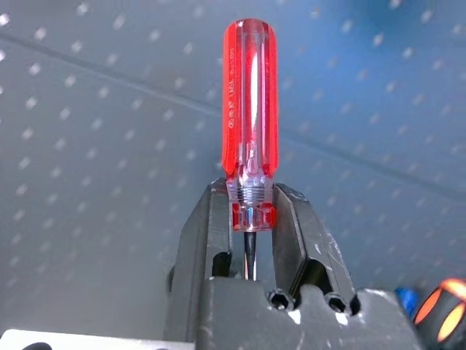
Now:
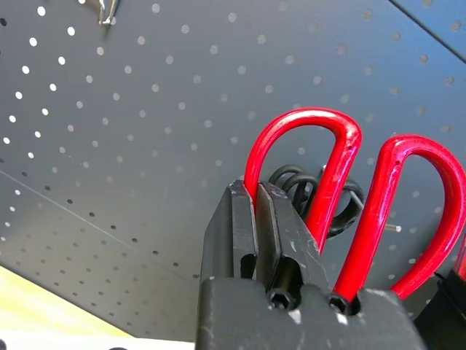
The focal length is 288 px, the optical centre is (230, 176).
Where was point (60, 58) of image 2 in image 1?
out of view
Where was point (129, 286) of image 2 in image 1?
out of view
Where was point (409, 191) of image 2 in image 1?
hidden
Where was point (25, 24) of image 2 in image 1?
out of view
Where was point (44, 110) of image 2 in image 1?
out of view
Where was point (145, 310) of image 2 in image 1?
out of view
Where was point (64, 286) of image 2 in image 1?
out of view
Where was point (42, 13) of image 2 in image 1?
out of view
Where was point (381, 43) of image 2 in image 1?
hidden
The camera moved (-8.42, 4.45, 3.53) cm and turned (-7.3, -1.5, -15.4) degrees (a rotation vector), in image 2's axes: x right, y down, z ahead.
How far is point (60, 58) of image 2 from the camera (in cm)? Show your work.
In image 1: out of view, so can't triangulate
Estimated depth ≈ 22.1 cm
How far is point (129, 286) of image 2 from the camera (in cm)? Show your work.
In image 1: out of view, so can't triangulate
Estimated depth ≈ 32.0 cm
